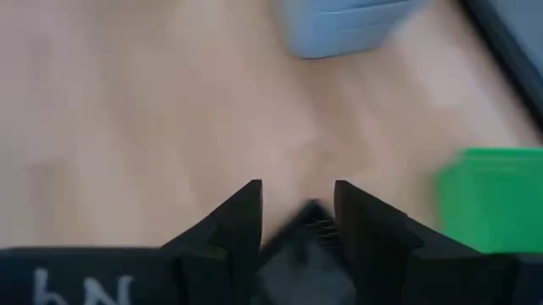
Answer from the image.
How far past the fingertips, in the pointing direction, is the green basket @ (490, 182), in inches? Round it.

6 in.

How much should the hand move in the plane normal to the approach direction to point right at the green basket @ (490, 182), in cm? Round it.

Right 21 cm, down 7 cm.

